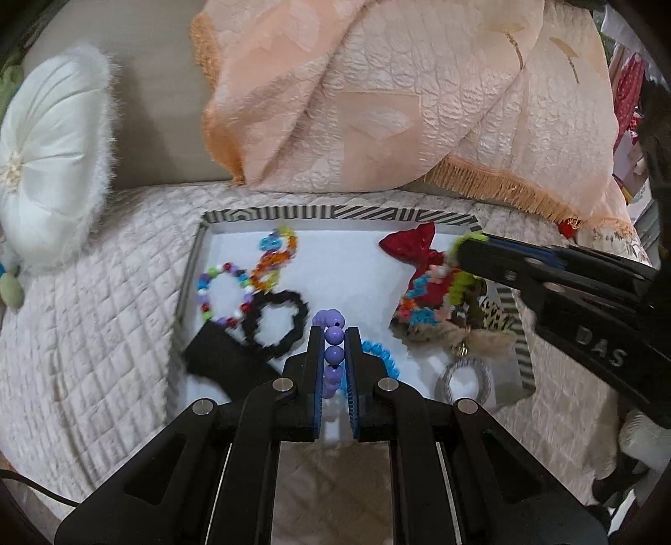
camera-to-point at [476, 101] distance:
9 in.
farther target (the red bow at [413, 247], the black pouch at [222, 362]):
The red bow.
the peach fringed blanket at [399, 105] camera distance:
10 in.
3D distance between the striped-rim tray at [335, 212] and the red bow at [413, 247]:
4 in.
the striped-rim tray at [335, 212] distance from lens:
11 in.
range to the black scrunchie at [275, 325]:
9 in.
